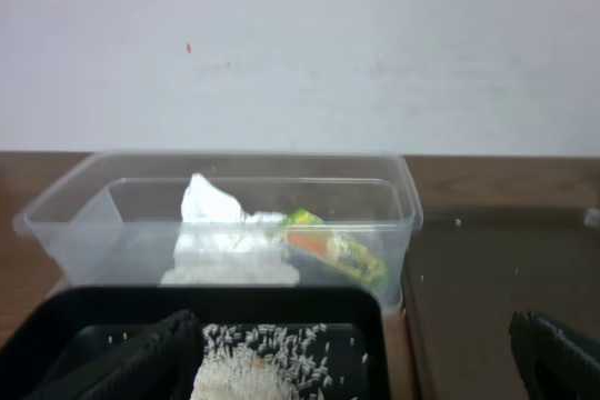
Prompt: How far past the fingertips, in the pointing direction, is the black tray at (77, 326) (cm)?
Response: 15 centimeters

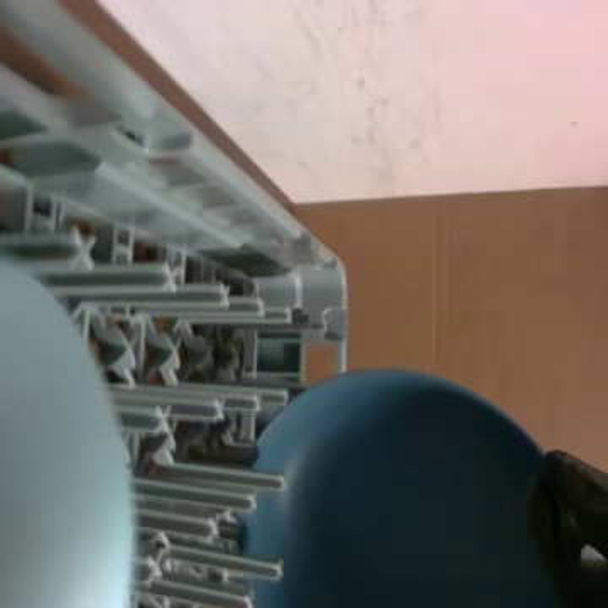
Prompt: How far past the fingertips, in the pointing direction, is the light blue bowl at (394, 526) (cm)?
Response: 19 centimeters

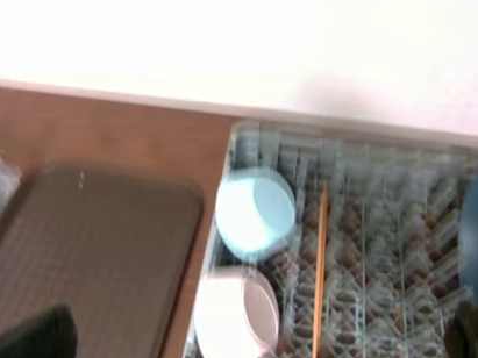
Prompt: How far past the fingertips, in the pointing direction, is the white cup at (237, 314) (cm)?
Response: 24 centimeters

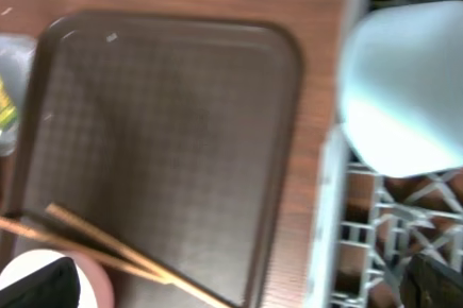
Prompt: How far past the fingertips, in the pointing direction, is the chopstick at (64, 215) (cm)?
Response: 25 centimeters

